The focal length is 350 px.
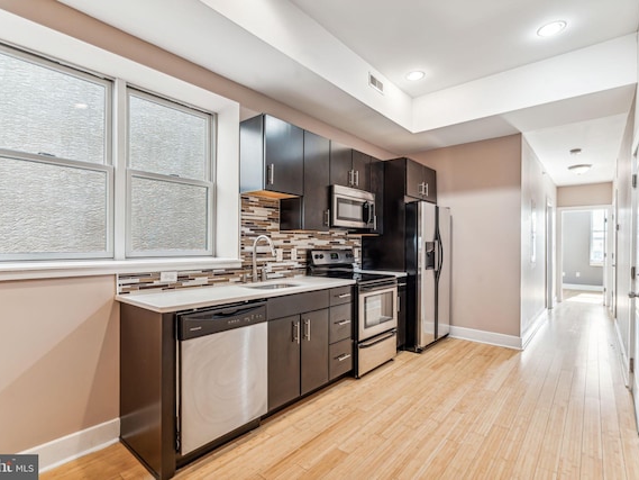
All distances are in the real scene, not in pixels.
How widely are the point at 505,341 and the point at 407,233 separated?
1.78 m

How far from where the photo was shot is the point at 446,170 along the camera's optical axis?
471 cm

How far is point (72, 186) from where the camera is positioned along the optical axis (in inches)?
88.2

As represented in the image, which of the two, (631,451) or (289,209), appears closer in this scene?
(631,451)

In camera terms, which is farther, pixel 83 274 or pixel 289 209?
pixel 289 209

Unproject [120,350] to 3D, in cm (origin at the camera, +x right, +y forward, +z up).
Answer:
(-127, 222, -71)

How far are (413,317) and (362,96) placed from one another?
2475mm

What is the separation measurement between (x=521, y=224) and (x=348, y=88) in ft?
8.83

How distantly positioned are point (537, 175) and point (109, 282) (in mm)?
5893

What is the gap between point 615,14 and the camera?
2577 millimetres

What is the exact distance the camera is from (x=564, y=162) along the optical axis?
19.1 ft

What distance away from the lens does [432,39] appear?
2.92 m

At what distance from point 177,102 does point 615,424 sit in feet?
13.2

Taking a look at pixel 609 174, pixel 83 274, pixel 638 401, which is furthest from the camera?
pixel 609 174

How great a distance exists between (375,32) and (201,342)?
2683 millimetres

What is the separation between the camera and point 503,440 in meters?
2.22

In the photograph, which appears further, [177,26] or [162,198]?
[162,198]

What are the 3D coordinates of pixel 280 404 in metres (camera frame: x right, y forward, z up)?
(-0.28, 2.47, -1.17)

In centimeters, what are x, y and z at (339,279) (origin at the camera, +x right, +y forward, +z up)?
(19, 331, -38)

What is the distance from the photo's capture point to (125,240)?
8.00 feet

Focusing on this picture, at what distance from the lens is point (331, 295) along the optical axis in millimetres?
2931

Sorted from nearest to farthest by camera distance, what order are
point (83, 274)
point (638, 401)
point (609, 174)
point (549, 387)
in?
point (83, 274) → point (638, 401) → point (549, 387) → point (609, 174)

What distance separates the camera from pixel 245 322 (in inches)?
86.3
